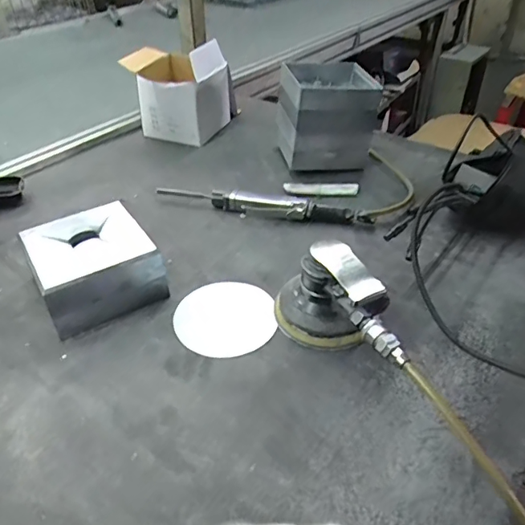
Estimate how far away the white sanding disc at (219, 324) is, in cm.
55.0
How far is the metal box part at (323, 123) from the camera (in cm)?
83.9
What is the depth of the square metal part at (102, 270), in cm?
56.6
